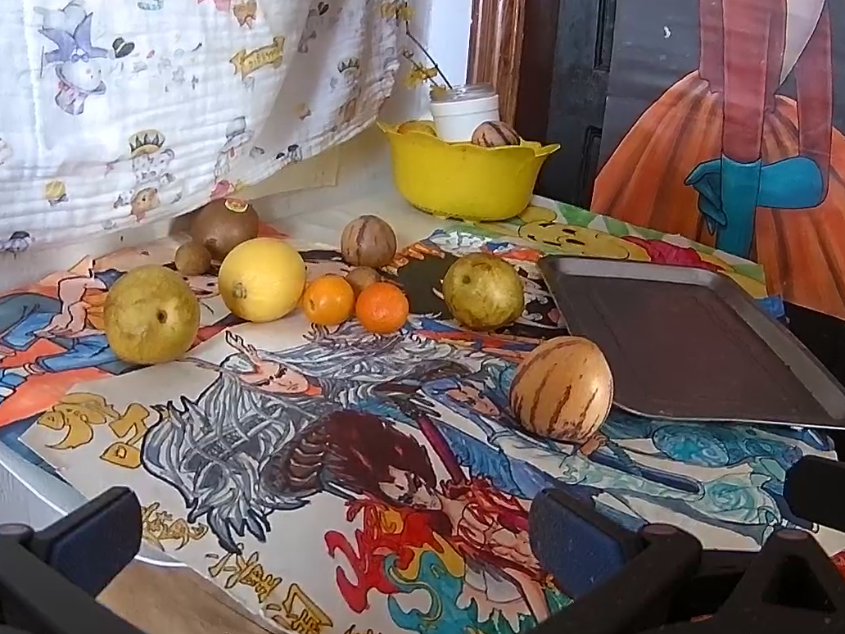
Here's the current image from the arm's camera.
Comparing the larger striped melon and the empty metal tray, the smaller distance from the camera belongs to the larger striped melon.
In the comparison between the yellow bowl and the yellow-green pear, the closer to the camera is the yellow-green pear.
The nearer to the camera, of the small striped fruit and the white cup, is the small striped fruit.
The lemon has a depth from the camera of 36 cm.
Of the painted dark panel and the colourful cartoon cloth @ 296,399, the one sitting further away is the painted dark panel.
